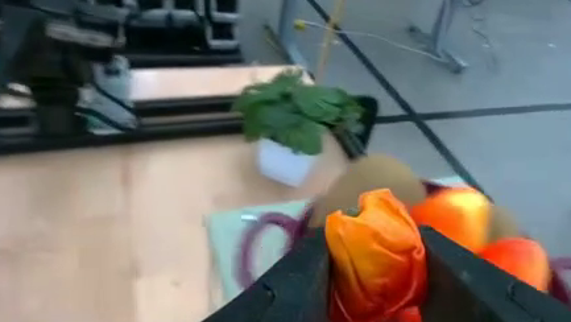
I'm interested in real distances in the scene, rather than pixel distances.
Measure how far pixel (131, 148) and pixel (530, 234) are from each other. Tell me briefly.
approx 1.75 meters
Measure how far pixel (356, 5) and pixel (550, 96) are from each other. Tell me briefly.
approx 1.66 meters
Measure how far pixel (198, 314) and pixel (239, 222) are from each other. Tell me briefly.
approx 0.15 meters
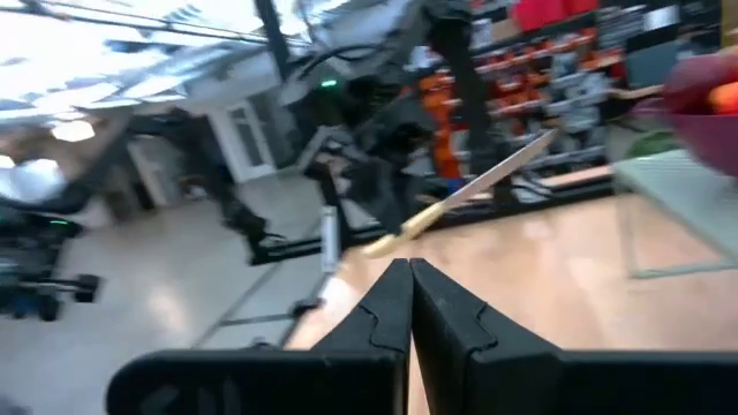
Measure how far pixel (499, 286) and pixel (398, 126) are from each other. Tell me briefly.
approx 0.29 meters
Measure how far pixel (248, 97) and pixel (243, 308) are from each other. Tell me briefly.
approx 3.28 meters
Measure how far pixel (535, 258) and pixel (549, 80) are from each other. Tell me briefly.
approx 1.87 meters
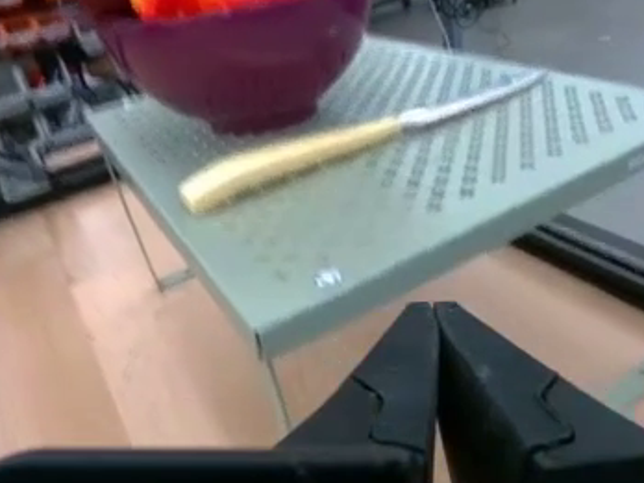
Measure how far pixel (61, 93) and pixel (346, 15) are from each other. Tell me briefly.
approx 2.11 meters
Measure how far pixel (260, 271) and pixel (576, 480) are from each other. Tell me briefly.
approx 0.16 meters
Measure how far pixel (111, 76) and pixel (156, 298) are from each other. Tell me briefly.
approx 1.99 meters
